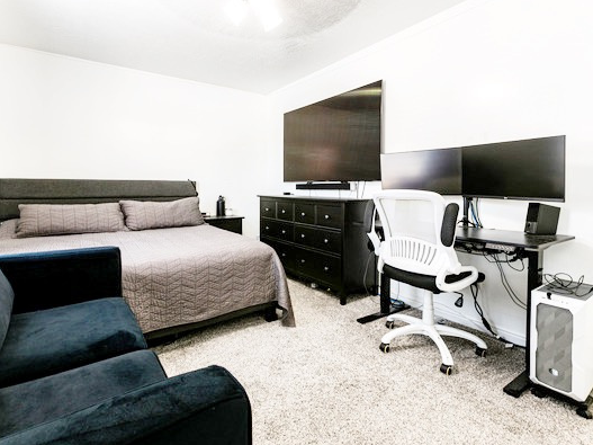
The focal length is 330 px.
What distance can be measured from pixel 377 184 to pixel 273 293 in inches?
62.6

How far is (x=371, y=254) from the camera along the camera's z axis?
10.8 ft

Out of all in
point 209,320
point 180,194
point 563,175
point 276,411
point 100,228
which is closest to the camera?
point 276,411

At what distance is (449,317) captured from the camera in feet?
9.12

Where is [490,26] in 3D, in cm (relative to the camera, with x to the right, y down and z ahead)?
(137, -140, 240)

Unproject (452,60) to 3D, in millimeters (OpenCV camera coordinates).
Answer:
(1223, -1274, 2636)

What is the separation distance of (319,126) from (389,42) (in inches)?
43.2

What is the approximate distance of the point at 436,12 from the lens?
266 cm

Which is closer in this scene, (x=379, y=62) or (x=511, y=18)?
(x=511, y=18)

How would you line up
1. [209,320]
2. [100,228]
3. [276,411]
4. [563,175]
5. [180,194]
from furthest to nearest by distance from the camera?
[180,194]
[100,228]
[209,320]
[563,175]
[276,411]

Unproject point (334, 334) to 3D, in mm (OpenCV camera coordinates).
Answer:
(280, 830, 2453)

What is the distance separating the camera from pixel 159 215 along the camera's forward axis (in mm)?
3382

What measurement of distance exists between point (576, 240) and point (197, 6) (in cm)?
303

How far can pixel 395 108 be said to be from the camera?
10.1 feet

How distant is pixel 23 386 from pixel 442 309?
2.80 metres

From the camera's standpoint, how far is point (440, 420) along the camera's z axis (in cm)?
157

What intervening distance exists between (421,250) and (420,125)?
1.33 m

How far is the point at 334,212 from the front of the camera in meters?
3.08

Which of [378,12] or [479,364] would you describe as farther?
[378,12]

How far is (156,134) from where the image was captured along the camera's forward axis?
3.99 metres

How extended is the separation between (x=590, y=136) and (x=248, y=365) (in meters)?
2.47

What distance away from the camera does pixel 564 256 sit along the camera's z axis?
2.15 m
